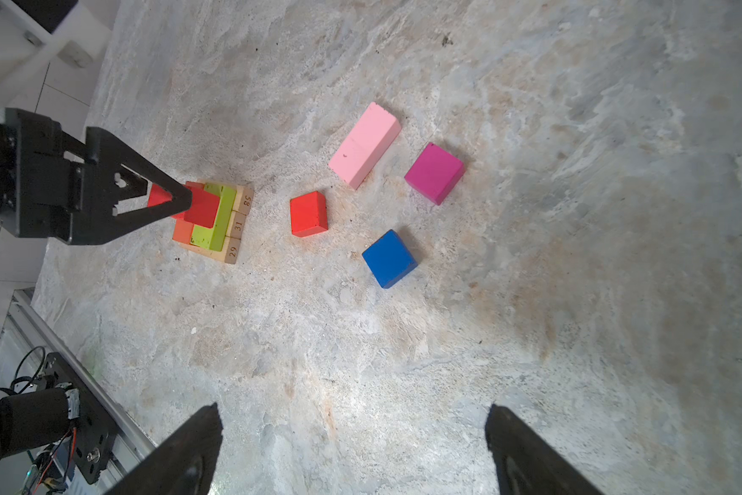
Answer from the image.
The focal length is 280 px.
Query: Which way does the red cube at <308, 207> slide in the picture if it's pulled toward the magenta cube at <435, 172>, left or right?
Result: right
Query: Sliding a ruler held flat across the picture from its top edge downward, which of the blue cube at <390, 260> or the magenta cube at <435, 172> does the ruler reach first?
Result: the magenta cube
Query: Would moving the magenta cube at <435, 172> a bit to the right, as the camera sees it, bring it sideways closer to the red cube at <308, 207>?
Result: no
